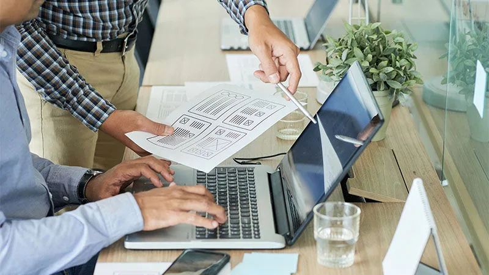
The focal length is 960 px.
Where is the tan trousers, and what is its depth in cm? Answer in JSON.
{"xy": [67, 128], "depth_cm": 210.6}
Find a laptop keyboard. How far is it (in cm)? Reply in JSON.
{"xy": [232, 202], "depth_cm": 166.0}
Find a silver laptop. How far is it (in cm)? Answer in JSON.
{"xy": [278, 186], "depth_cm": 172.8}
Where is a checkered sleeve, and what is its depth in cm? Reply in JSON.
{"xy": [58, 77], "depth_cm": 197.2}
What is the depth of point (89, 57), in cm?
217.1
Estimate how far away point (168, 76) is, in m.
2.37
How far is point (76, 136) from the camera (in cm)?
213.1
